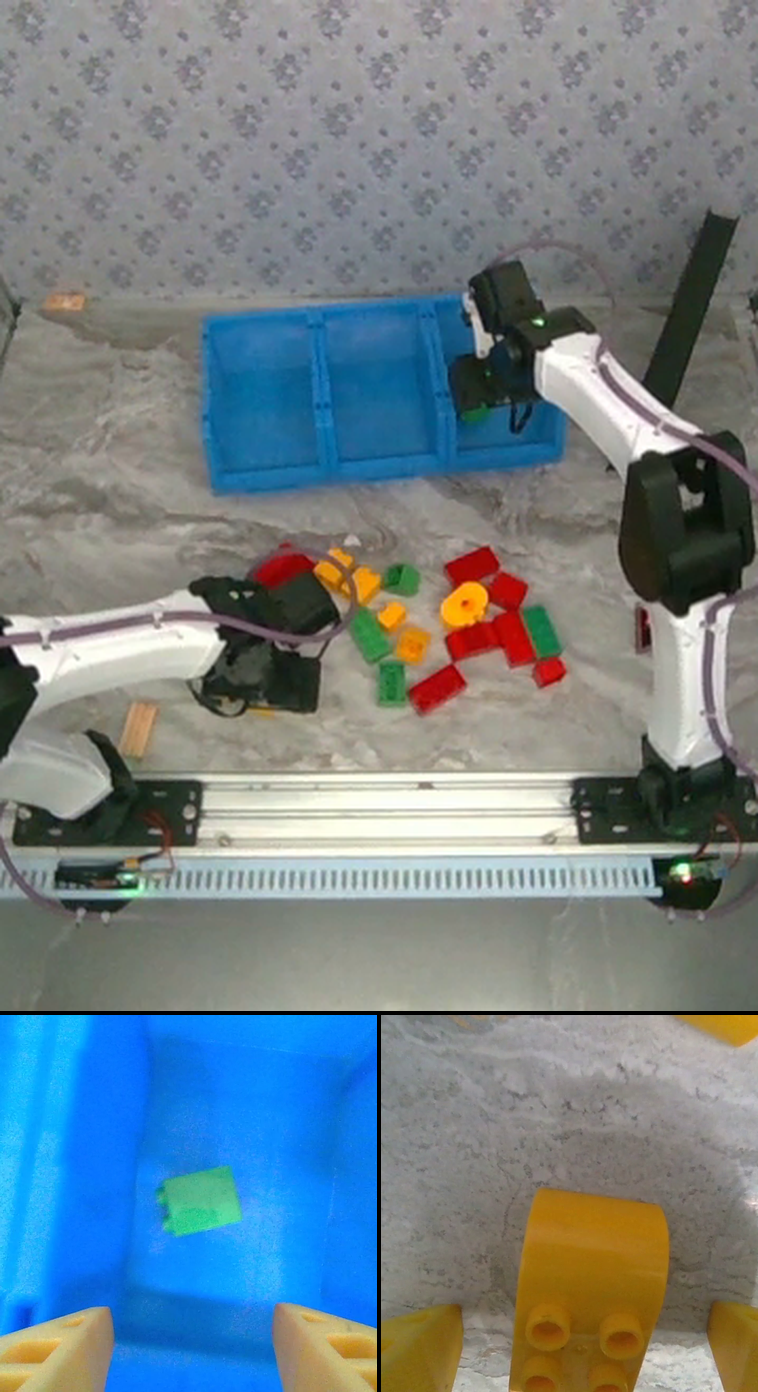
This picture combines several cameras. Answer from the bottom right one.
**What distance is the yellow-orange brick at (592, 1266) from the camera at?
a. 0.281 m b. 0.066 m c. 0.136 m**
b. 0.066 m

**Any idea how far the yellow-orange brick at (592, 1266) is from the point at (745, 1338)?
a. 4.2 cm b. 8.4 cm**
a. 4.2 cm

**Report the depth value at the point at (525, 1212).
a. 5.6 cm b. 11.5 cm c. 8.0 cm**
c. 8.0 cm

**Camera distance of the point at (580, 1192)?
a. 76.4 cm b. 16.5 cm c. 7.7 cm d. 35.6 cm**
c. 7.7 cm

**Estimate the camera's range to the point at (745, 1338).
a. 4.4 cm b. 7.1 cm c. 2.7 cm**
b. 7.1 cm

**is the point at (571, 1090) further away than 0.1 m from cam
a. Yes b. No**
b. No

